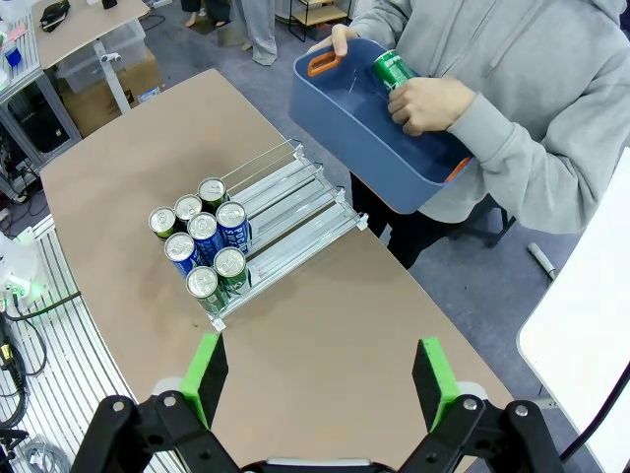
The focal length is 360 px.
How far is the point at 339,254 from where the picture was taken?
73.0 cm.

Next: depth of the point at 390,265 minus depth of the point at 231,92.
-17.0 cm.

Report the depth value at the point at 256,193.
76.8 cm.

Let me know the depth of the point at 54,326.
73.0 cm.

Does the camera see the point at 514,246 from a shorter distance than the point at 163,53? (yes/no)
Yes.

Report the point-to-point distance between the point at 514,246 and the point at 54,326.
216.6 cm.

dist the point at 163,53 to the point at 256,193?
215.7 cm.

